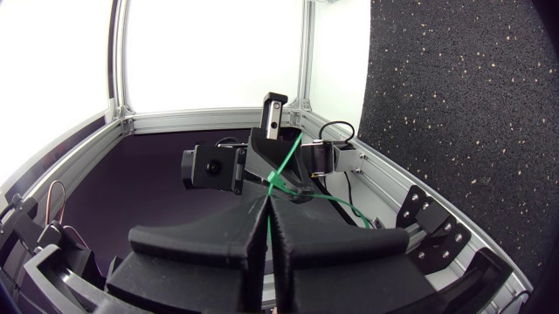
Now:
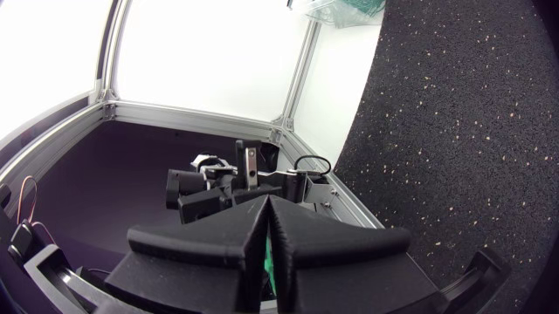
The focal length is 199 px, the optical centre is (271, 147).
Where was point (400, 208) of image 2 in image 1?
[429, 155]
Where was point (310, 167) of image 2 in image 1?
[335, 136]
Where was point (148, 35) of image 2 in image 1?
[150, 47]
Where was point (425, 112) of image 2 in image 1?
[430, 56]
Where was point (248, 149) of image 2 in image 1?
[273, 102]
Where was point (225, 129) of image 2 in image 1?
[245, 121]
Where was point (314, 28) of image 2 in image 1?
[309, 6]
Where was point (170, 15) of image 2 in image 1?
[168, 24]
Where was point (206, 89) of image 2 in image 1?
[218, 86]
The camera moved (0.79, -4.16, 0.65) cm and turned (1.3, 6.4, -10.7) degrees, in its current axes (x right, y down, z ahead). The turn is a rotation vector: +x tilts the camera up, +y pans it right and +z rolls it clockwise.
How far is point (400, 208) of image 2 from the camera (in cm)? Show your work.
Same point in image 1: (429, 155)
Lens distortion: too large to triangulate
Estimated depth ≈ 29.9 cm
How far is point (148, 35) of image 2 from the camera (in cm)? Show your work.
Same point in image 1: (150, 47)
Lens distortion: too large to triangulate
Estimated depth ≈ 54.3 cm
